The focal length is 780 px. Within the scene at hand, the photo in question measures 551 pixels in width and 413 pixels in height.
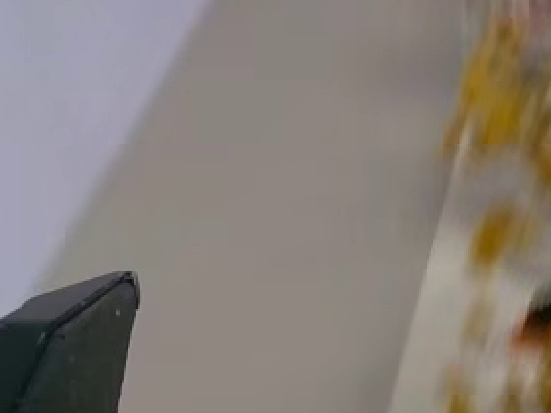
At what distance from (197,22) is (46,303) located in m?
0.894

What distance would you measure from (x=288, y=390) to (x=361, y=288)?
90mm

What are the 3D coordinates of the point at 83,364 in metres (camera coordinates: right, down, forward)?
(-0.021, 0.017, 0.085)

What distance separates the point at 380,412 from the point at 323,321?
9.1 cm

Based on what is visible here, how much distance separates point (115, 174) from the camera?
2.678ft

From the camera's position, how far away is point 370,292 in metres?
0.549

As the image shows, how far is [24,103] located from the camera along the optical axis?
749 mm

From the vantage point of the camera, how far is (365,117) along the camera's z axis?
681 mm

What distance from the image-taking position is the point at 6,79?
0.734 meters

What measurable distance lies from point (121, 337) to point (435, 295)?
43.9 centimetres

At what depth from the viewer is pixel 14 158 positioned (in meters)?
0.737

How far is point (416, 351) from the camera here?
497mm

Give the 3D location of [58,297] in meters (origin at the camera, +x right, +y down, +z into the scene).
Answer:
(-0.025, 0.011, 0.092)

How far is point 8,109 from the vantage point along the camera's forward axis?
0.734 m

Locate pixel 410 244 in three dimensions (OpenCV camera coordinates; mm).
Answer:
(98, 28, 559)

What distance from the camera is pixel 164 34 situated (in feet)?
2.992
